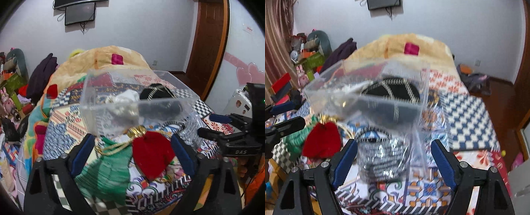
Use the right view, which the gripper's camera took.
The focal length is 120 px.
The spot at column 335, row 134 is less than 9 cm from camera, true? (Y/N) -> N
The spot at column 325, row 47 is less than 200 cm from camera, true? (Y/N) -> Y
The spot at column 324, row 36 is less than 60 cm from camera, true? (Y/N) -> N
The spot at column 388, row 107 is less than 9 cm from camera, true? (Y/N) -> N
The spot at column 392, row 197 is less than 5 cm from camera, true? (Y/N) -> N
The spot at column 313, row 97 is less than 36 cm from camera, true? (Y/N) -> Y
